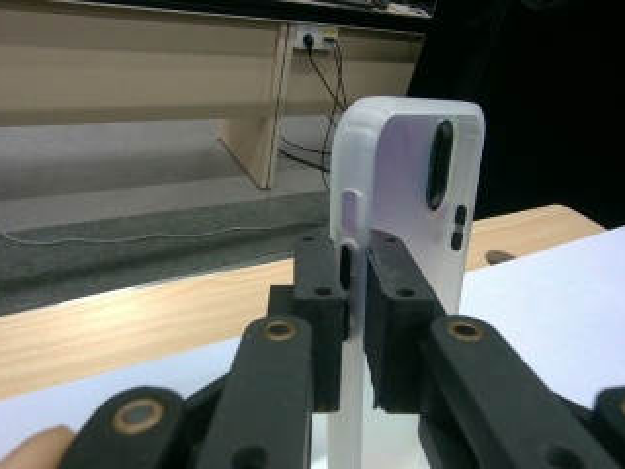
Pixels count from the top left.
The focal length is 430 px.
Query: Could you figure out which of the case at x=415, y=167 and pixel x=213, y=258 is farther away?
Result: Pixel x=213, y=258 is further away.
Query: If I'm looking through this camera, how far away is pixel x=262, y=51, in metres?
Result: I'd say 1.424m.
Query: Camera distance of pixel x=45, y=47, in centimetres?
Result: Estimated at 114.3cm.
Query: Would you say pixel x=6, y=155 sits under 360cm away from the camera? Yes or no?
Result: Yes.
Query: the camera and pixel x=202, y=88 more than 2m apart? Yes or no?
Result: No.
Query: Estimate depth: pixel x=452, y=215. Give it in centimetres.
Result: It's about 17.1cm away.
